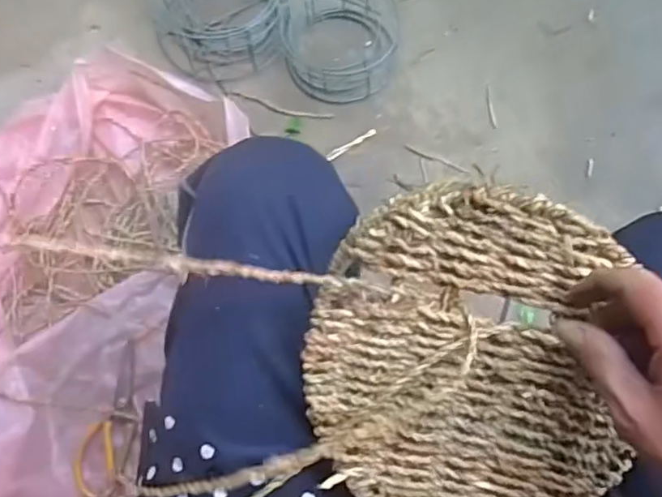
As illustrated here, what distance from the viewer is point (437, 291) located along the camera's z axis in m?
0.357

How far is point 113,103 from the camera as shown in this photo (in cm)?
91.1

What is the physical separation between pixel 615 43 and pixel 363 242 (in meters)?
0.817

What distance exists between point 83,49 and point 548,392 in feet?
3.035

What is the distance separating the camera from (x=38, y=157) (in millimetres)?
877

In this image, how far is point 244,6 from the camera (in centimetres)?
100.3

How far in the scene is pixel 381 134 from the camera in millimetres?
931

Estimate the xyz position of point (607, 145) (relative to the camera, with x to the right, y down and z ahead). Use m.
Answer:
(0.417, -0.155, 0.921)

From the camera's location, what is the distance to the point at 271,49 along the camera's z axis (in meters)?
0.960

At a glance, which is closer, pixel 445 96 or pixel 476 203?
pixel 476 203

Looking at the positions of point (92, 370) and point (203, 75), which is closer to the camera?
point (92, 370)

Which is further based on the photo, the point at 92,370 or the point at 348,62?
the point at 348,62

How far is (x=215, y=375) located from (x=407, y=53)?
2.421 ft

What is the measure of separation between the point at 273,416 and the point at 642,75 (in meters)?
0.856

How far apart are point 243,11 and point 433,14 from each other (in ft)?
1.021

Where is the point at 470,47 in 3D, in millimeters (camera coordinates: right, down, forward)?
(220, -317, 961)

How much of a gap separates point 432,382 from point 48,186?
2.310 ft

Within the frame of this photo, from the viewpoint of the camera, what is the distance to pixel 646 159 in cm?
91.9

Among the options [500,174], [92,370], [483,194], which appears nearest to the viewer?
[483,194]

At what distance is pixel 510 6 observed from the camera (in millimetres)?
970

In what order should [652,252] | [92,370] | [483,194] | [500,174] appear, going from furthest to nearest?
[500,174] → [92,370] → [652,252] → [483,194]

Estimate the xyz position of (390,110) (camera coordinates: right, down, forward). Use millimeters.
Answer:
(93, -217, 958)

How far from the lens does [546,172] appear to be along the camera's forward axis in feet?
2.978
